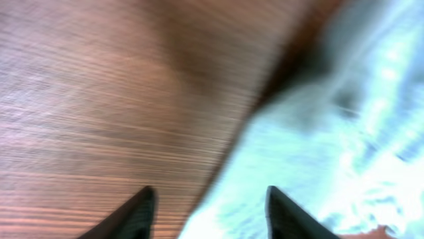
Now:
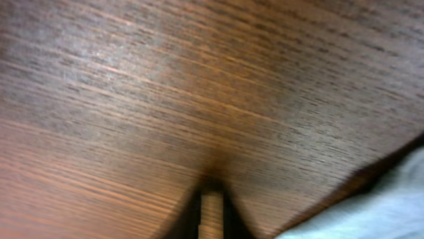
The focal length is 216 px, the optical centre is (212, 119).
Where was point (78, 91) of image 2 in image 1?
out of view
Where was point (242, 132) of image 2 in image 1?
[135, 141]
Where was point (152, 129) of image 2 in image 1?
[62, 149]
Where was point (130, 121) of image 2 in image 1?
[40, 146]
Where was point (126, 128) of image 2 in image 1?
[36, 153]
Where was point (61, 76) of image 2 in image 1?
out of view
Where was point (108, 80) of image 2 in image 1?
[17, 116]
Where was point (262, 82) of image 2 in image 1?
[139, 105]
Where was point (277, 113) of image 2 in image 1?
[155, 124]
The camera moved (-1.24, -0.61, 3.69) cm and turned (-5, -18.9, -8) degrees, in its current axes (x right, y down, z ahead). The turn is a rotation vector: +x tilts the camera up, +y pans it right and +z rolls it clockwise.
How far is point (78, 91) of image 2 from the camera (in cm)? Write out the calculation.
In image 1: out of view, so can't triangulate
Depth by eye ≈ 6.8 cm
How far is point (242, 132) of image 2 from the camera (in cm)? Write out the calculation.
In image 1: (135, 141)
Lens distortion: small
With the camera's turn undone = (135, 141) rotated by (5, 18.9, 8) degrees = (208, 116)
Shift in x = 208 − 242 = -34 px
Pixels from centre = 208 − 212 = -4 px
Depth = (focal length × move right − pixels from centre × move ahead) / shift = (216 × (-1.24) − (-4) × 3.69) / (-34) = (-267.84 − (-14.76)) / (-34) = -253.08 / (-34) = 7.4 cm
